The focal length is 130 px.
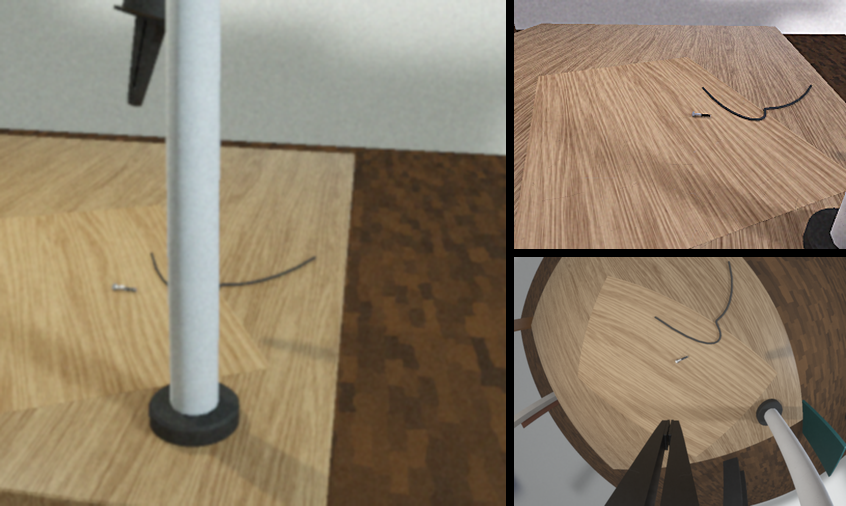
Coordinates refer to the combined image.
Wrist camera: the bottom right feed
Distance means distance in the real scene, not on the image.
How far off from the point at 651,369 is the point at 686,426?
21.9 cm

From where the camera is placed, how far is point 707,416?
15.28 inches

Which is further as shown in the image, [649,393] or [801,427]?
[801,427]

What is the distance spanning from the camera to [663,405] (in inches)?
15.98

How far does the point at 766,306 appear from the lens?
0.24m

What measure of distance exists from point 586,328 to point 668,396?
1.278 feet

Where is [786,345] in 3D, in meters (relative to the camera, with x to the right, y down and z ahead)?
(0.292, -0.099, 0.266)

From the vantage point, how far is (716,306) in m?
0.28

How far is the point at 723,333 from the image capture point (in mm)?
298

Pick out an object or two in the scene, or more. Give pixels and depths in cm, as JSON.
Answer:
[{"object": "bolt", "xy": [681, 359], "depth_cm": 33.5}]

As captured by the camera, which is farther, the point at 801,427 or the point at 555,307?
the point at 801,427

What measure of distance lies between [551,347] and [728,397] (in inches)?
34.15

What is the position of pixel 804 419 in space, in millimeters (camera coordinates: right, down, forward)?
(1533, 475, 1038)

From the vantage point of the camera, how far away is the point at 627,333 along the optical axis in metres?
0.34

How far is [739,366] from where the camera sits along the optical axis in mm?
317

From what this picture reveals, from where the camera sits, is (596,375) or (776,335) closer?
(776,335)

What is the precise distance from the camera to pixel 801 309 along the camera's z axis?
0.74 metres

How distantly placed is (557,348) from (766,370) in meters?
0.87
